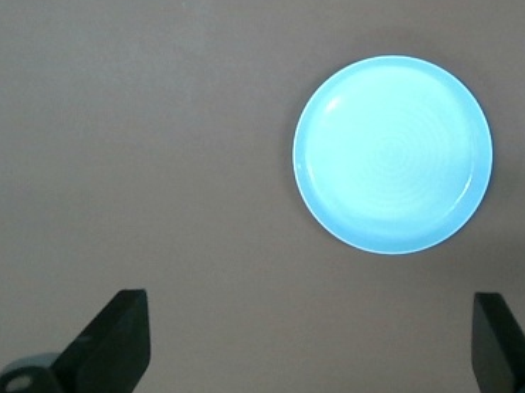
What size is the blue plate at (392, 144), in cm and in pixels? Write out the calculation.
Real span: about 18.4 cm
Opposite edges: (294, 155), (491, 155)
Span in pixels = 491 - 294 = 197 px
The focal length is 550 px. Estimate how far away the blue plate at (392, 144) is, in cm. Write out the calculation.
Depth = focal length * real span / span in pixels = 550 * 18.4 / 197 = 51.4 cm
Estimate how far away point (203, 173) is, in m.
0.537
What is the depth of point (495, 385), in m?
0.127
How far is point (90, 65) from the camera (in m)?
0.540
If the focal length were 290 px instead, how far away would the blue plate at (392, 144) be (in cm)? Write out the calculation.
Depth = focal length * real span / span in pixels = 290 * 18.4 / 197 = 27.1 cm
